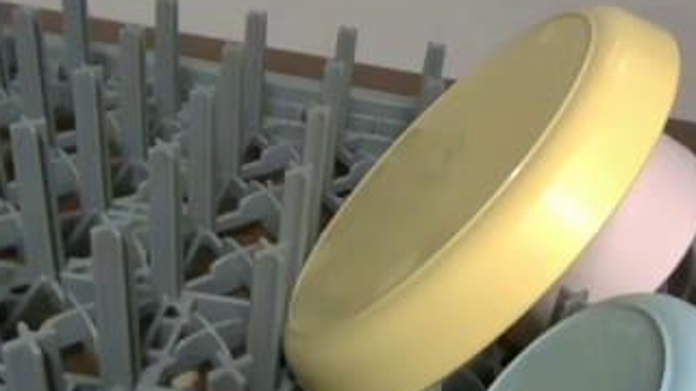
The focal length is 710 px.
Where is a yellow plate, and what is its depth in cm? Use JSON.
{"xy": [479, 207], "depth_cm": 19.1}
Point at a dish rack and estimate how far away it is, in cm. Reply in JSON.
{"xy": [35, 200], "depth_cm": 28.8}
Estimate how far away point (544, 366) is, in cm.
20.3
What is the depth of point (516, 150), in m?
0.20
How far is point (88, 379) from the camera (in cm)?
26.6
